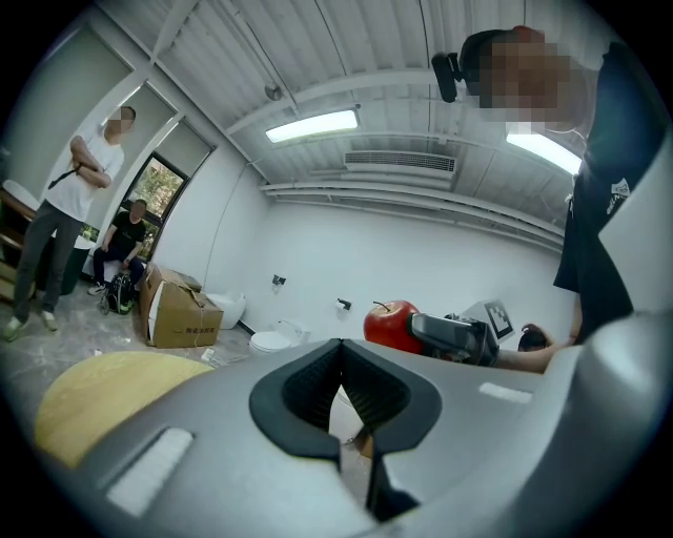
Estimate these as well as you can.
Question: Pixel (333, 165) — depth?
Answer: Maybe 2213 millimeters.

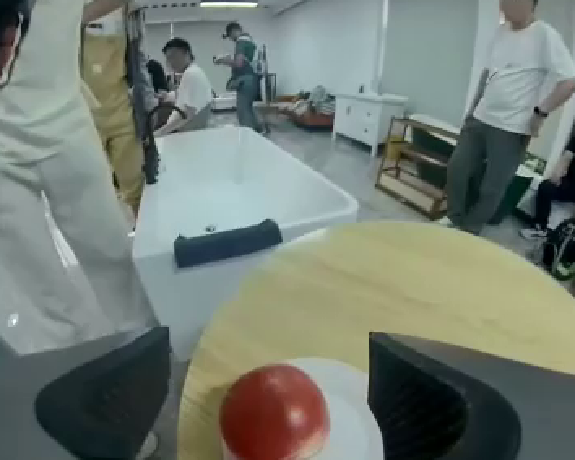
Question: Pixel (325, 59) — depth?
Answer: Maybe 4174 millimeters.

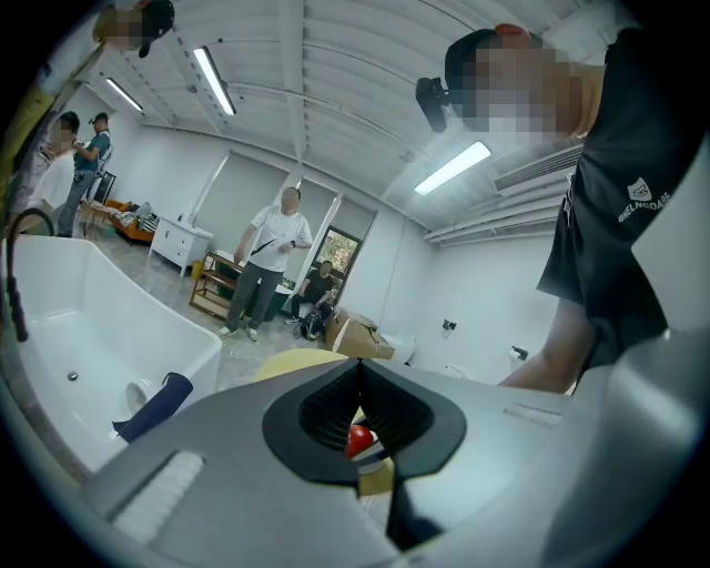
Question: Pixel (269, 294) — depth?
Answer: Maybe 1769 millimeters.

